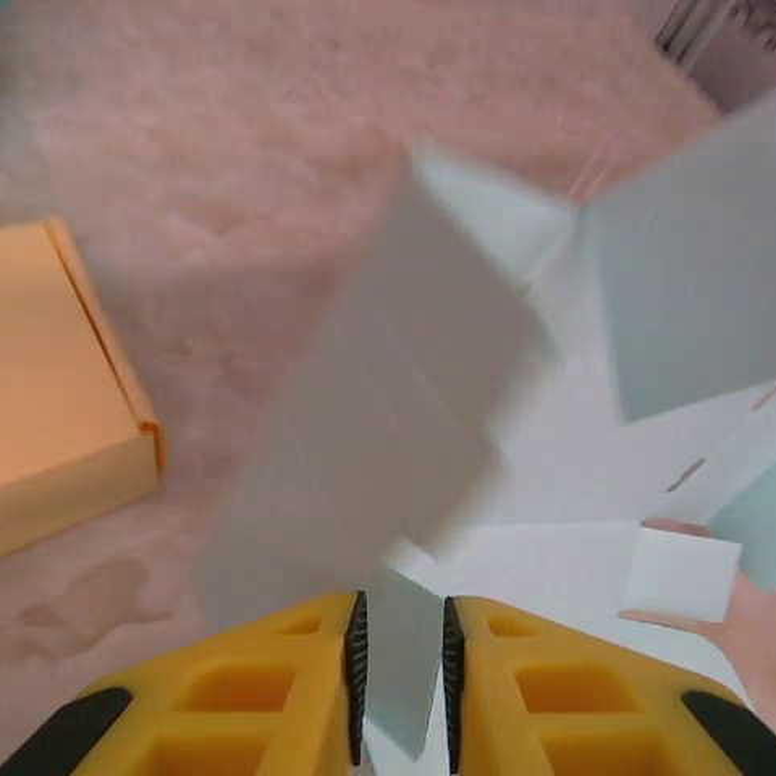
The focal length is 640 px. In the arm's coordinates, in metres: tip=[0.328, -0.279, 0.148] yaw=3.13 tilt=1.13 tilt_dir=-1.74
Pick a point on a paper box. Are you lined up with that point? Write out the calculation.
Paper box: pixel (380, 437)
Spot straight below the gripper: (267, 752)
Gap right in the image ≈ -0.006 m (measured parallel to the ground, though from here the point appears right of the landing spot)
Gap up in the image ≈ 0.029 m
Image right, in the arm's axes = (cos(yaw), sin(yaw)) = (cos(3.13), sin(3.13)) = (-1.000, 0.012)
Image up, in the arm's axes = (-sin(yaw), cos(yaw)) = (-0.012, -1.000)
Move = gap right × image right + gap up × image up = -0.006 × (-1.000, 0.012) + 0.029 × (-0.012, -1.000) = (0.006, -0.029) m
Target = tip + move = (0.328, -0.279) + (0.006, -0.029) = (0.334, -0.308) m
Length of the move = √(0.006² + (-0.029)²) = 0.030 m
Lined up (within 0.02 m)? 0.030 ≥ 0.02, so no
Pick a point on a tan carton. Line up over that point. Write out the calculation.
Tan carton: pixel (8, 388)
Spot straight below the gripper: (267, 752)
Gap right in the image ≈ -0.099 m
Gap up in the image ≈ 0.090 m
Image right, in the arm's axes = (cos(yaw), sin(yaw)) = (cos(3.13), sin(3.13)) = (-1.000, 0.012)
Image up, in the arm's axes = (-sin(yaw), cos(yaw)) = (-0.012, -1.000)
Move = gap right × image right + gap up × image up = -0.099 × (-1.000, 0.012) + 0.090 × (-0.012, -1.000) = (0.098, -0.091) m
Target = tip + move = (0.328, -0.279) + (0.098, -0.091) = (0.426, -0.370) m
Length of the move = √(0.098² + (-0.091)²) = 0.134 m
Lined up already (within 0.02 m)? 0.134 ≥ 0.02, so no
